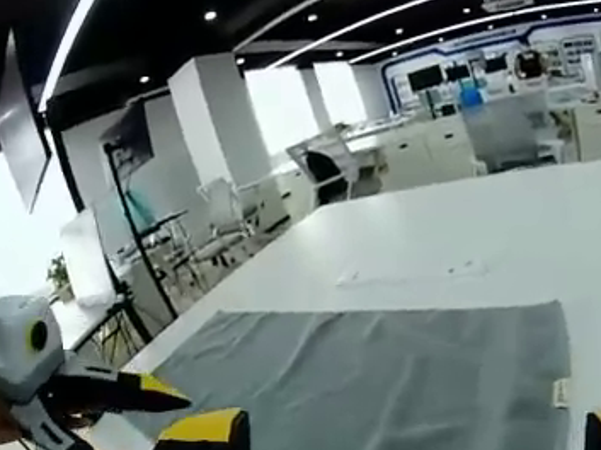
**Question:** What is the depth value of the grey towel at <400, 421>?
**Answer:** The camera is 31.9 cm from the grey towel at <400, 421>.

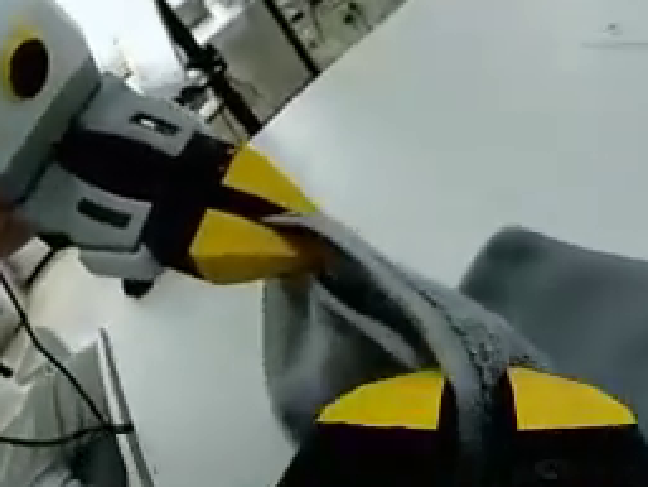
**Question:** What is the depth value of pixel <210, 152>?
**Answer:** The camera is 22.1 cm from pixel <210, 152>.

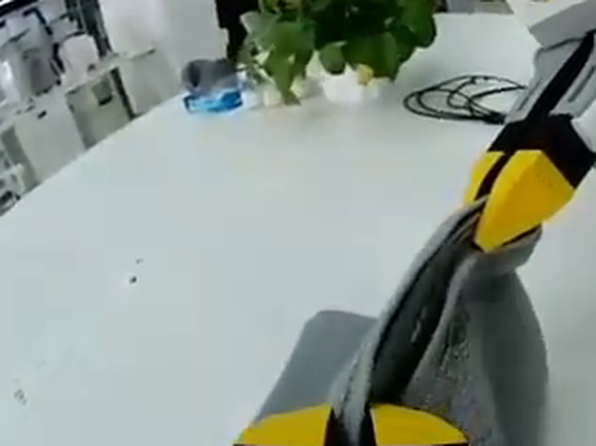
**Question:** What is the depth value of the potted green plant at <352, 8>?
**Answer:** The camera is 59.3 cm from the potted green plant at <352, 8>.

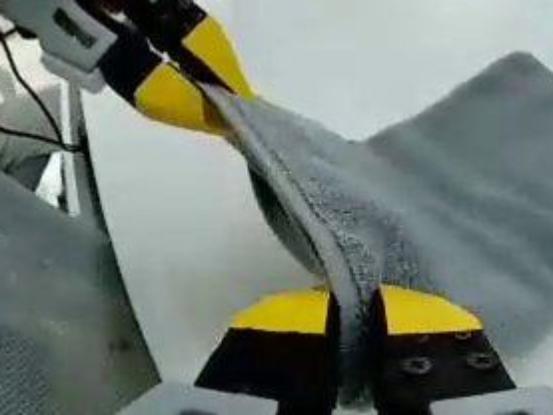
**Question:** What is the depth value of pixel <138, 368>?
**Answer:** The camera is 26.8 cm from pixel <138, 368>.

